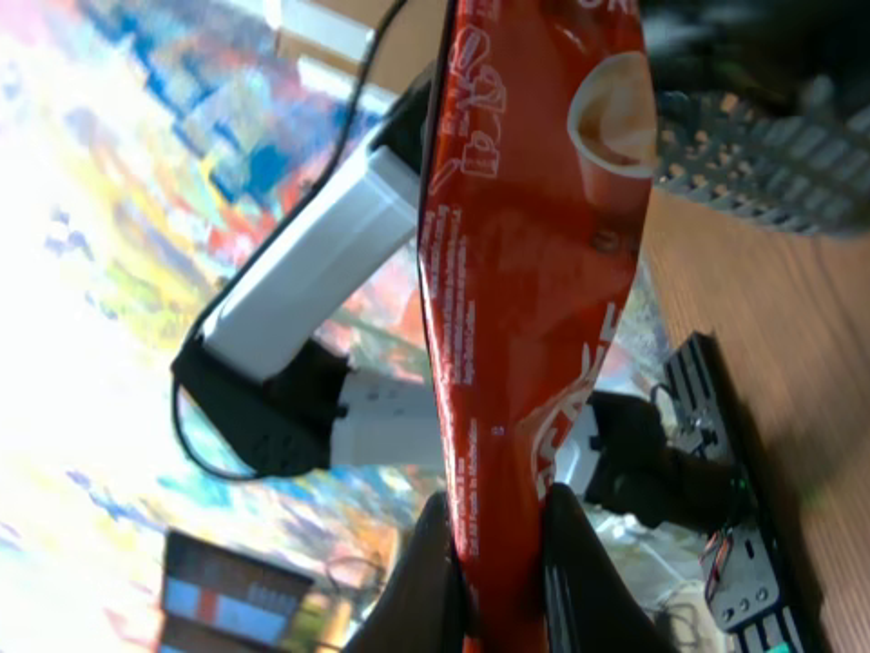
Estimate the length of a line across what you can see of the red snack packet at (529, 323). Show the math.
Physical size ≈ 2.7 cm
Edges: (425, 313), (612, 332)
Size in pixels = √((612 − 425)² + (332 − 313)²) = 188 px
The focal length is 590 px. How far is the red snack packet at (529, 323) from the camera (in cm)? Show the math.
Distance from the camera = focal length × physical size ÷ size in pixels = 590 × 2.7 ÷ 188 = 8.5 cm
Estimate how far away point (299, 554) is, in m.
1.795
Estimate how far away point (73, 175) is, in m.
0.985
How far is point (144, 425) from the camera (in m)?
1.424
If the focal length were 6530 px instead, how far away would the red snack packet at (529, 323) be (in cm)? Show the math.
Distance from the camera = focal length × physical size ÷ size in pixels = 6530 × 2.7 ÷ 188 = 93.8 cm
